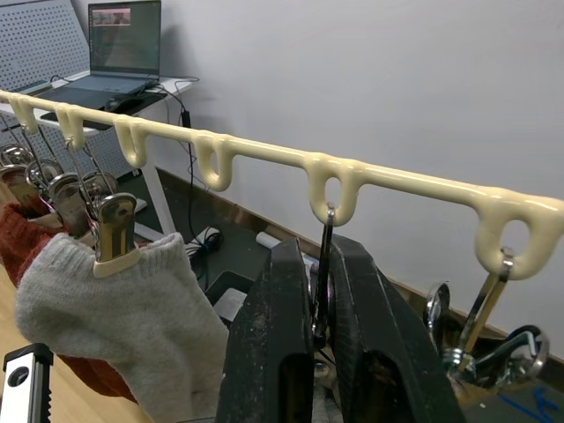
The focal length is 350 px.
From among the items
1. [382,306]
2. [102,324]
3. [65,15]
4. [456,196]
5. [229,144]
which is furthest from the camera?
[65,15]

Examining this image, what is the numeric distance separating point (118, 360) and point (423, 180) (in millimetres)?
178

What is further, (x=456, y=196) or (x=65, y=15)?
(x=65, y=15)

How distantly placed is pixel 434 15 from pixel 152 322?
0.70m

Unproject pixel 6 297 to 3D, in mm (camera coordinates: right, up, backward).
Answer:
(-325, -105, -400)

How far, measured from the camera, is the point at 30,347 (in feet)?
0.46

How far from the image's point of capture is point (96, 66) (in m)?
1.17

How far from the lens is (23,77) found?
1257mm

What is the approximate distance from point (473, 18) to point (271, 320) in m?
0.72

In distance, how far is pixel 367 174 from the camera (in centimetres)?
9.8

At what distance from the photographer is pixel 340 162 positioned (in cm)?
9.8

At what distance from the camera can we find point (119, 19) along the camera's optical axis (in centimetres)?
106.6

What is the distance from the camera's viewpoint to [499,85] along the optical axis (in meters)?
0.62

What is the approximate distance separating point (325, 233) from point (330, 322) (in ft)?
0.08

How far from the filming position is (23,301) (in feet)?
0.50

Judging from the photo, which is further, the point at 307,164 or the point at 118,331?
the point at 118,331

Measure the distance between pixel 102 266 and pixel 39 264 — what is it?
26 millimetres

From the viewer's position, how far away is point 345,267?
0.08m

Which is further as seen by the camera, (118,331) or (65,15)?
(65,15)

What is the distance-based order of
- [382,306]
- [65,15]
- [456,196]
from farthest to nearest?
[65,15], [456,196], [382,306]

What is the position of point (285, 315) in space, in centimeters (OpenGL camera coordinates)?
(0.0, -2.0, -6.5)

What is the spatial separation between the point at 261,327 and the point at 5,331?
0.43 metres

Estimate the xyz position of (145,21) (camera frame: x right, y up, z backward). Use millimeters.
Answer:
(-408, 558, -1018)
